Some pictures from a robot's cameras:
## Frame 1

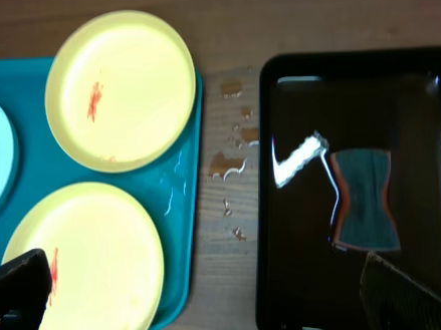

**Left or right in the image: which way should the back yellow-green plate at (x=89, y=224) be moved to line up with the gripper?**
right

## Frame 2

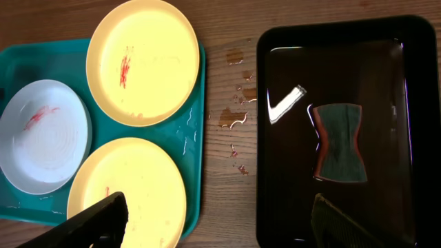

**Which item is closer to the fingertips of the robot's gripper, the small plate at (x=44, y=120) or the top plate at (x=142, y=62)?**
top plate

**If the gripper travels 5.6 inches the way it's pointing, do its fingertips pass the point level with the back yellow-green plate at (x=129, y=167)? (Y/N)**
N

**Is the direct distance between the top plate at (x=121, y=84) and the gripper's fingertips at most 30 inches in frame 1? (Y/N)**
Y

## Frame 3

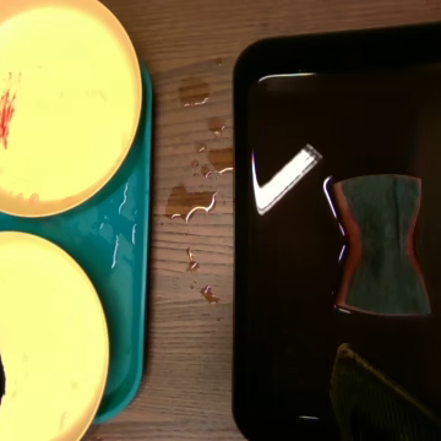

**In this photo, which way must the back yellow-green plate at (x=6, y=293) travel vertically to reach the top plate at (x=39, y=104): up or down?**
up

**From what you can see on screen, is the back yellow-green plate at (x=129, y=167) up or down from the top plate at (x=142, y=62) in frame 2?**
down

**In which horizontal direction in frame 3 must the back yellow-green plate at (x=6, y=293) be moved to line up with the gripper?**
right

